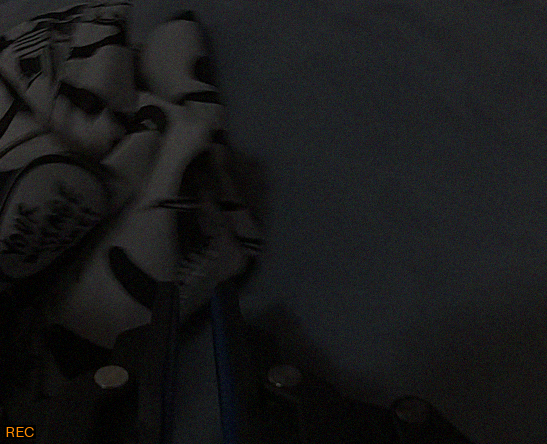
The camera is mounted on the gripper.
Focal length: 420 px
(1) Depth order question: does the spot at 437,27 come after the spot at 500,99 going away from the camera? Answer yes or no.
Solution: Yes.
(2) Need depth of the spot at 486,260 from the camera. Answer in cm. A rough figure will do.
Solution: Roughly 13 cm.
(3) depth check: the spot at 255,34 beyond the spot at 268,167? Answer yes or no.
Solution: Yes.
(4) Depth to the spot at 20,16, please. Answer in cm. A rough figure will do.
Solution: Roughly 45 cm.
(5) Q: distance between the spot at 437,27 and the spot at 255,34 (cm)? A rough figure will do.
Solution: Roughly 11 cm.
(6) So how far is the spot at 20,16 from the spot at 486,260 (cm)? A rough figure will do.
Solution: Roughly 60 cm.
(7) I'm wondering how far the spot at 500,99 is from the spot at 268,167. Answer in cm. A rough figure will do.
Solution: Roughly 11 cm.
